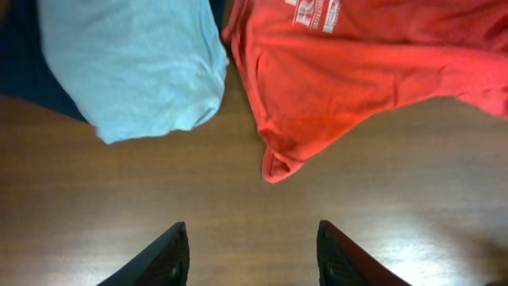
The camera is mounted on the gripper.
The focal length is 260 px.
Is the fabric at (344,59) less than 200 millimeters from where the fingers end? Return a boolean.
false
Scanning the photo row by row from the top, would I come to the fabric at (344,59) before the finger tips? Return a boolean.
true
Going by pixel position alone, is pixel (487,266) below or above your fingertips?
below
